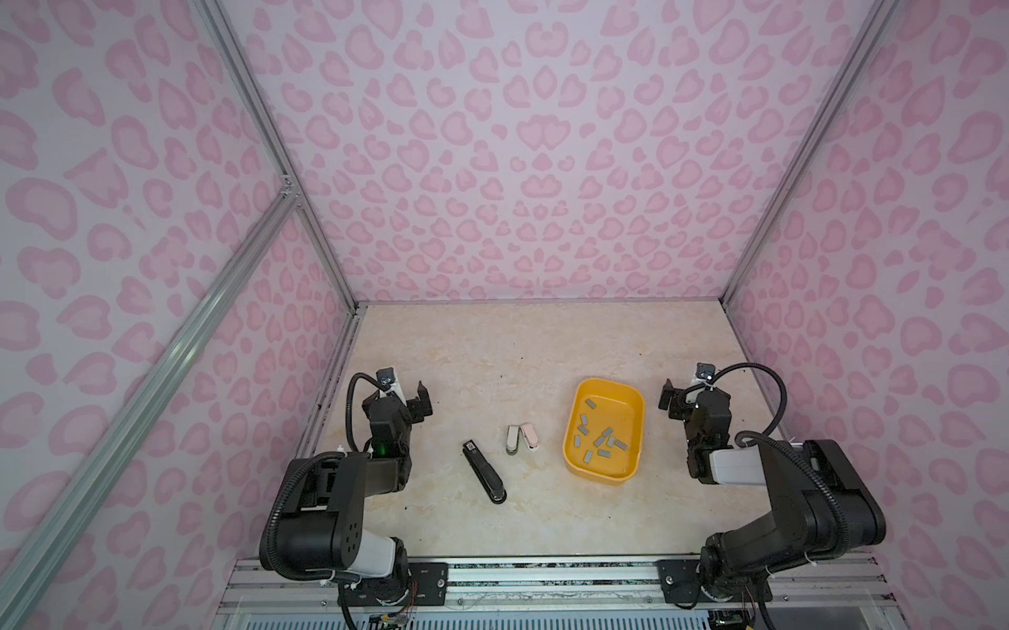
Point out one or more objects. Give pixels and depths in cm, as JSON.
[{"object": "black stapler", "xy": [490, 479], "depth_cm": 84.8}]
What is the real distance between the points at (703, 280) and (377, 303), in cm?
103.1
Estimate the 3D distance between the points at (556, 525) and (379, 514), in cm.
37.7
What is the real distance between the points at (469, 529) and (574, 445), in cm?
29.5
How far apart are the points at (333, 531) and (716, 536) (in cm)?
60.6
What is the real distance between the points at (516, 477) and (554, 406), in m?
0.206
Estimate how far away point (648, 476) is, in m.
0.884
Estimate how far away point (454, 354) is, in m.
1.114
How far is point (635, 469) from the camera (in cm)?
82.8
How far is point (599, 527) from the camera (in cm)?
81.9
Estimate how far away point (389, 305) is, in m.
1.240
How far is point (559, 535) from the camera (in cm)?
80.9
